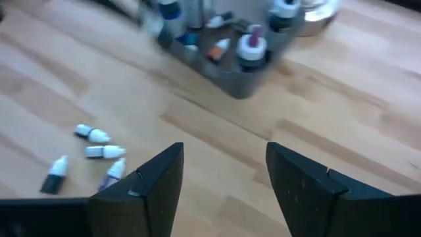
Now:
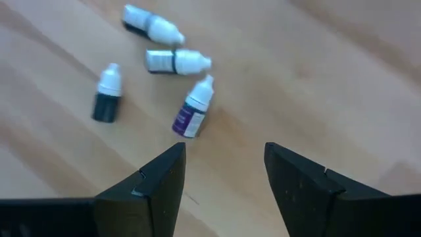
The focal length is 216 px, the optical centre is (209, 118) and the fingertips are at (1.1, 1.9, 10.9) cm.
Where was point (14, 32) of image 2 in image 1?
out of view
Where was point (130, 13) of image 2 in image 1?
[80, 128]
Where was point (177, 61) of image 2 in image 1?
[104, 150]
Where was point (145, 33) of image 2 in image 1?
[86, 138]
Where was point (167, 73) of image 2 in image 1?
[97, 158]
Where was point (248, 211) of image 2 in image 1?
out of view
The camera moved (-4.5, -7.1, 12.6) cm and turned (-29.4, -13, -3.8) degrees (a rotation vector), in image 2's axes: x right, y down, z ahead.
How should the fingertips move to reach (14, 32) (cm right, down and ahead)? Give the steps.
Match in image 1: out of view, so can't triangulate
Depth by eye: about 20.2 cm
Right of the camera: about -18.5 cm
Down from the camera: about -8.1 cm
Offset = (right, down, depth) - fingertips = (-18.5, -8.1, 20.2) - (1.1, 1.9, 10.9) = (-19.6, -10.0, 9.3) cm
Between the fingers? no
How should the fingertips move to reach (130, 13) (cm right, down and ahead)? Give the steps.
Match in image 1: (80, 128)
Lens distortion: small
With the camera's turn undone = (80, 128) rotated by (29.4, 13, 3.8) degrees = (133, 7)
Parallax in y = 7 - 13 = -6 px, too small to triangulate
Depth by eye: about 15.7 cm
Right of the camera = (x - centre x) * depth / focal length = (130 - 209) * 15.7 / 216 = -5.7 cm
Down from the camera = (y - centre y) * depth / focal length = (13 - 118) * 15.7 / 216 = -7.6 cm
Offset = (right, down, depth) - fingertips = (-5.7, -7.6, 15.7) - (1.1, 1.9, 10.9) = (-6.8, -9.5, 4.8) cm
Between the fingers? no
